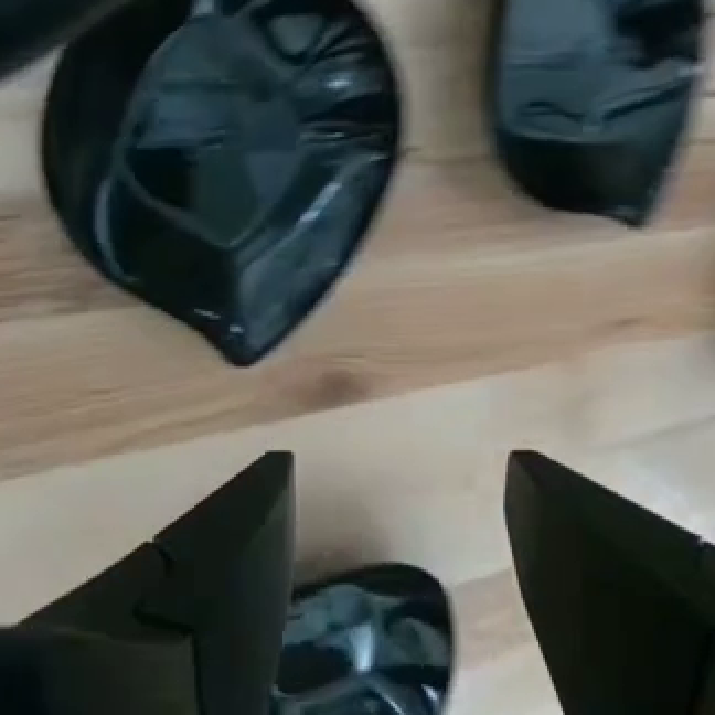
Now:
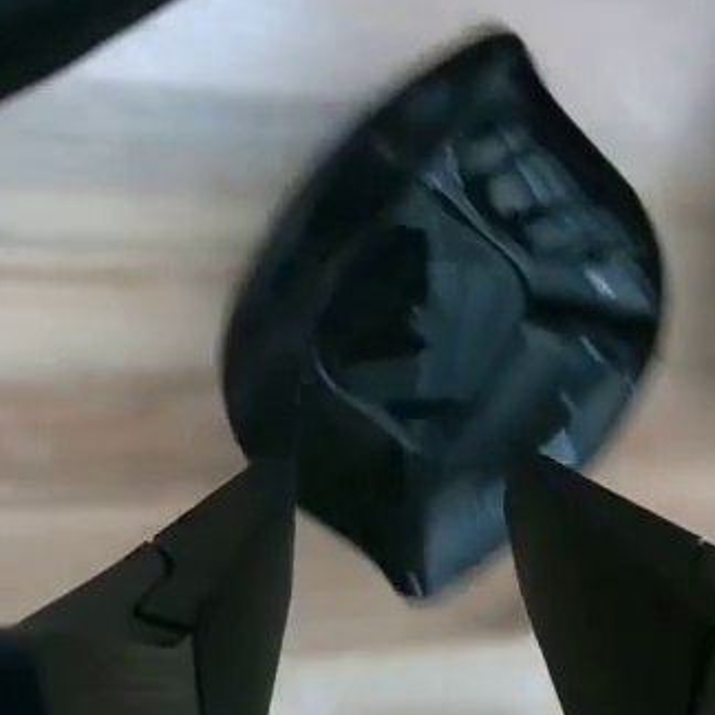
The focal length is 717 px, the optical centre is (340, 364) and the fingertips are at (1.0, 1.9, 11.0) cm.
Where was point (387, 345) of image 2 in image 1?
[184, 158]
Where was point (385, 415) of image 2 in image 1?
[195, 219]
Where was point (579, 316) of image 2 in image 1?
[333, 118]
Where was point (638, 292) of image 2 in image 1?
[371, 94]
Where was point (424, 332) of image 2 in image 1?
[214, 147]
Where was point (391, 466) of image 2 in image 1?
[209, 261]
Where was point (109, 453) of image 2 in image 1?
out of view
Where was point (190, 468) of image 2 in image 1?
[43, 282]
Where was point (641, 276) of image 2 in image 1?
[377, 77]
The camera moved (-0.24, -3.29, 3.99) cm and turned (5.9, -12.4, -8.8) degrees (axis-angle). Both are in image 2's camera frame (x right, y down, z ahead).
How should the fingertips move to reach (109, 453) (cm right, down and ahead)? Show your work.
Match in image 1: out of view, so can't triangulate
Estimated depth ≈ 15.3 cm
Right of the camera = (x - centre x) · depth / focal length = (109 - 340) · 15.3 / 717 = -4.9 cm
Down from the camera = (y - centre y) · depth / focal length = (453 - 364) · 15.3 / 717 = 1.9 cm
Offset = (right, down, depth) - fingertips = (-4.9, 1.9, 15.3) - (1.0, 1.9, 11.0) = (-5.9, 0.0, 4.3) cm
Between the fingers? no
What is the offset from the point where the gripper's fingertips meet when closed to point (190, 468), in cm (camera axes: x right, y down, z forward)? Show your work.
Match in image 1: (43, 282)
Lens distortion: small
Corrected for the turn = (43, 282) rotated by (-5.9, 12.4, 8.8) degrees = (223, 329)
Disparity in y = 329 - 468 = -139 px
Pixels from centre = 329 - 364 = -35 px
Depth = (focal length · move down - pixels from centre · move ahead) / disparity = (717 · (-3.29) - (-35) · 3.99) / (-139) = (-2358.93 - (-139.65)) / (-139) = -2219.28 / (-139) = 16.0 cm
Right of the camera = (x - centre x) · depth / focal length = (190 - 340) · 16.0 / 717 = -3.3 cm
Down from the camera = (y - centre y) · depth / focal length = (468 - 364) · 16.0 / 717 = 2.3 cm
Offset = (right, down, depth) - fingertips = (-3.3, 2.3, 16.0) - (1.0, 1.9, 11.0) = (-4.3, 0.4, 5.0) cm
Between the fingers? no
